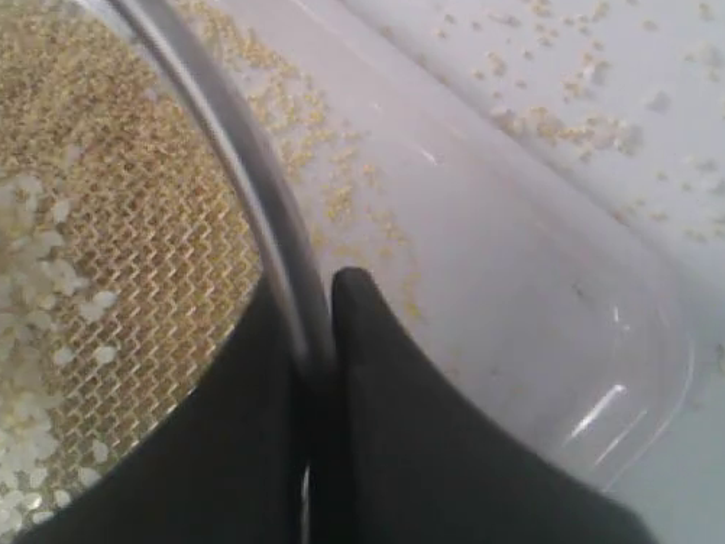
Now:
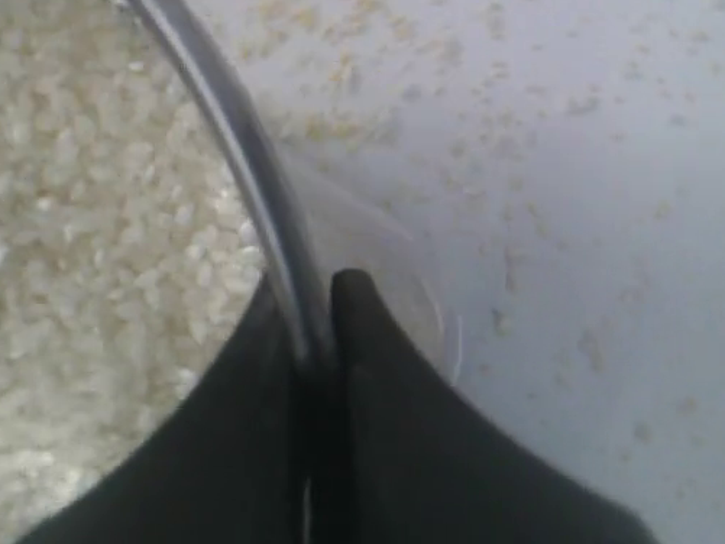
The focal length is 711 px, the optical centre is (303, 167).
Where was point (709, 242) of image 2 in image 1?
out of view
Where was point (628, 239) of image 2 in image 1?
out of view
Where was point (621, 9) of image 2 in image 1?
out of view
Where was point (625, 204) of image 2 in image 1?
out of view
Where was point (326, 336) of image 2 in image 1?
on the gripper
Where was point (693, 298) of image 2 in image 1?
out of view
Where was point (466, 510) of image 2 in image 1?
on the gripper
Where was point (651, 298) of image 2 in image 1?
out of view
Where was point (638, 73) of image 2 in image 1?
out of view
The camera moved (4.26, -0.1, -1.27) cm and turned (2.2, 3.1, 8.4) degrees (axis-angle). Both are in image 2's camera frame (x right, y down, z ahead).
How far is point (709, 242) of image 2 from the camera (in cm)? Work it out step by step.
Match in image 1: out of view, so can't triangulate
Estimated depth ≈ 18.6 cm
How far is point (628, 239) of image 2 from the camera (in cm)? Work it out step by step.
Match in image 1: out of view, so can't triangulate
Estimated depth ≈ 18.8 cm
